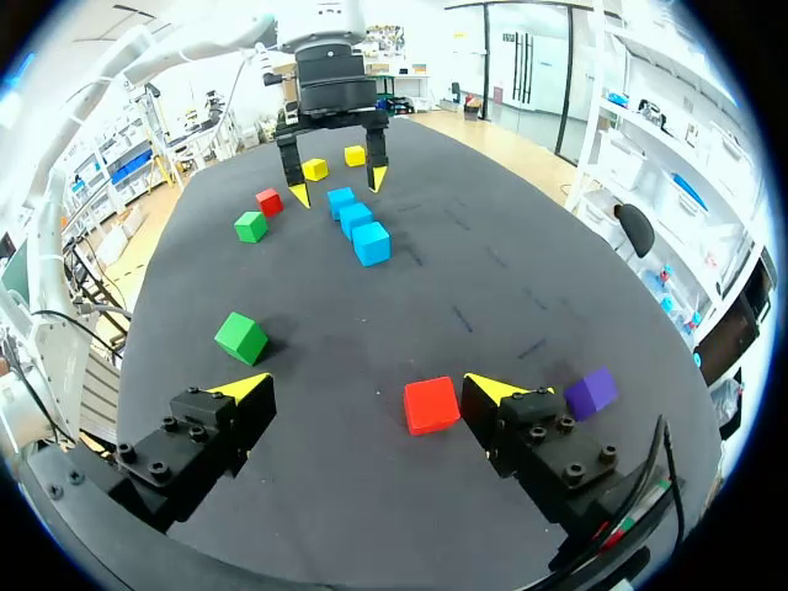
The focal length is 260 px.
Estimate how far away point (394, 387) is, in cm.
18.4
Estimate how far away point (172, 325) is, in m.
0.230
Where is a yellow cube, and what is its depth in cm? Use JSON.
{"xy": [315, 169], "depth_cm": 40.1}
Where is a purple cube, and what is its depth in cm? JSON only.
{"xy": [592, 384], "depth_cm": 13.5}
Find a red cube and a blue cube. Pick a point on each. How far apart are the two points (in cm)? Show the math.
Red cube: pixel (431, 400), depth ≈ 14.7 cm
Blue cube: pixel (371, 239), depth ≈ 25.1 cm
Gap across the image ≈ 12.3 cm
Depth gap = 25.1 - 14.7 = 10.4 cm
Straight-line distance = √(gap across the image² + depth gap²) = √(12.3² + 10.4²) = 16.1 cm
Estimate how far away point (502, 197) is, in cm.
35.3
